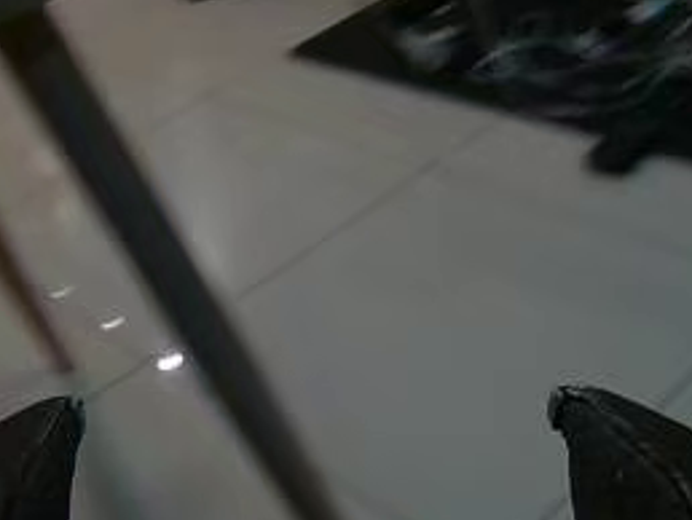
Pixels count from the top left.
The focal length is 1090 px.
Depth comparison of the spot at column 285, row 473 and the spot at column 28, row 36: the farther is the spot at column 285, row 473.
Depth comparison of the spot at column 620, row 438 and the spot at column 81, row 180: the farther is the spot at column 81, row 180.
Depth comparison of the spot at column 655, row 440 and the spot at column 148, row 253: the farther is the spot at column 148, row 253.
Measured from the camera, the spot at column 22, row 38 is 607 mm away.
